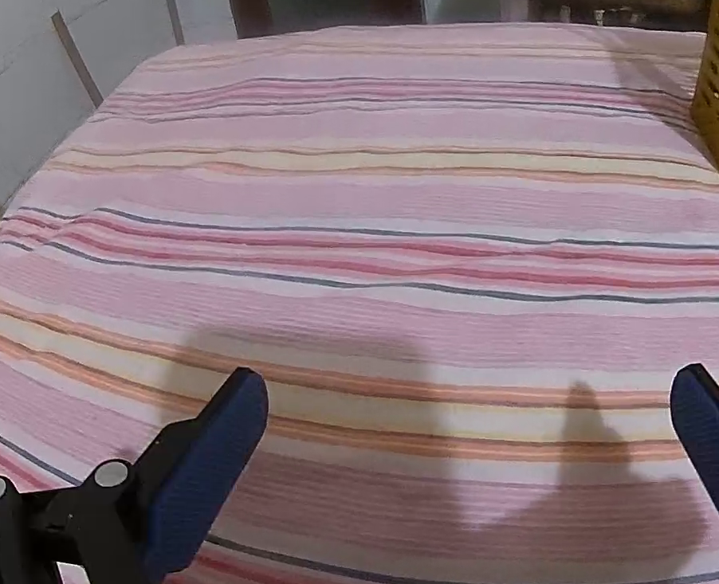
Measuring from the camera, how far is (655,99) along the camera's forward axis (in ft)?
0.83

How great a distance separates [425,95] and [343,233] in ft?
0.42

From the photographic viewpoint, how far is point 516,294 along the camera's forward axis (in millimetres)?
179

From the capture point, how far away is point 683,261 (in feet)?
0.56

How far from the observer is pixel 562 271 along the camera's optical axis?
182 millimetres

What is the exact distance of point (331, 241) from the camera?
214mm

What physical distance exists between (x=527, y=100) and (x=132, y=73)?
36.7cm

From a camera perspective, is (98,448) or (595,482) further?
(98,448)

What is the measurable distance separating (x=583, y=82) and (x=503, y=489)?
263 millimetres

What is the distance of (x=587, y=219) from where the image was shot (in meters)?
0.20

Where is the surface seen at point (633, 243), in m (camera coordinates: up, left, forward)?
(0.019, -0.114, 0.183)

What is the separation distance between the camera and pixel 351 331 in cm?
18.2

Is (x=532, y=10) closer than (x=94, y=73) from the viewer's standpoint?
Yes

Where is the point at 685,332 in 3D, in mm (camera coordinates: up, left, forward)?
(-18, -117, 151)

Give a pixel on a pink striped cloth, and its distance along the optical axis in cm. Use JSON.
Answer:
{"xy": [427, 220], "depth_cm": 21.3}

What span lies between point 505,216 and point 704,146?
0.449 ft

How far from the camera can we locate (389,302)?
0.19 meters

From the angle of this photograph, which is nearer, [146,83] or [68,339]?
[68,339]
